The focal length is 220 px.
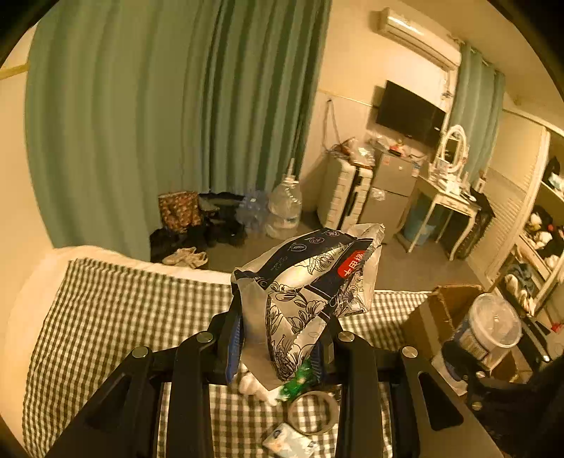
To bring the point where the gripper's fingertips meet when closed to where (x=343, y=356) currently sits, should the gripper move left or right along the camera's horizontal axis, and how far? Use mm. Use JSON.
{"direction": "right", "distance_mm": 28}

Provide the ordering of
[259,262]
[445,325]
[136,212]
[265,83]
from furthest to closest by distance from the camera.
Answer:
[265,83] → [136,212] → [445,325] → [259,262]

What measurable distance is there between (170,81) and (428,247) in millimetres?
2693

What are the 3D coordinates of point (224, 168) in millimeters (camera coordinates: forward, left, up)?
(1892, 452, 674)

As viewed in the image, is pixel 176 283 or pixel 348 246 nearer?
pixel 348 246

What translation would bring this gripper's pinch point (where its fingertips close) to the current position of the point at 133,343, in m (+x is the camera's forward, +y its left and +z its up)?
(0.174, 0.255, -0.151)

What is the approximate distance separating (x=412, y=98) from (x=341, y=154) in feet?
2.98

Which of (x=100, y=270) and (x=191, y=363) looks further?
(x=100, y=270)

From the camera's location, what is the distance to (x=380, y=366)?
0.07m

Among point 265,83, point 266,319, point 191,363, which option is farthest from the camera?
point 265,83

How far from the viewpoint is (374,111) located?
58.04 inches

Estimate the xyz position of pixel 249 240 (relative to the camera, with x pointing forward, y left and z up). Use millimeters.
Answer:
(1552, 177, 12)

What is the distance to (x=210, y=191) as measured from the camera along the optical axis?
6.605ft

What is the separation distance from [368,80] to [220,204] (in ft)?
5.65

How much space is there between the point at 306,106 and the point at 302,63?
397 mm

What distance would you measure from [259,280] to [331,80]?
190.3cm

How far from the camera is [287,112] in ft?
5.26

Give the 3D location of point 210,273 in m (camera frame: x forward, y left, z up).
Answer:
(0.468, 0.142, -0.071)

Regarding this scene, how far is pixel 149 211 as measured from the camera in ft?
3.81

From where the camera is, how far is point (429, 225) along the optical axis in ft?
5.70

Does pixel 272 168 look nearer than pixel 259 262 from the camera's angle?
No

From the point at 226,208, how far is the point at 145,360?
1.84m

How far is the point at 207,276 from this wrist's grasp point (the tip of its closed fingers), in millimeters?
358

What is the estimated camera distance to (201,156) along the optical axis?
1.74 meters

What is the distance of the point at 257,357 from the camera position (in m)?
0.10

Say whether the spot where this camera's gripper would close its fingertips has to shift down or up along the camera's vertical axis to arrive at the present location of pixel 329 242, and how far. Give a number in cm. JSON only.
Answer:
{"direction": "up", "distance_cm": 3.4}

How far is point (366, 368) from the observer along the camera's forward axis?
62mm
